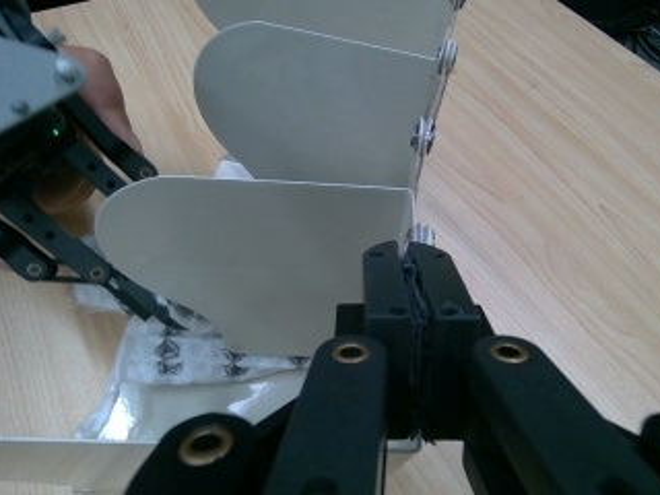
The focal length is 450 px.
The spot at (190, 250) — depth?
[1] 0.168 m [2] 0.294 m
[1]

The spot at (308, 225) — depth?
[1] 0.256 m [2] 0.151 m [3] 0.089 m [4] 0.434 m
[2]

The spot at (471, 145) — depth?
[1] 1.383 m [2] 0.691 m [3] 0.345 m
[3]

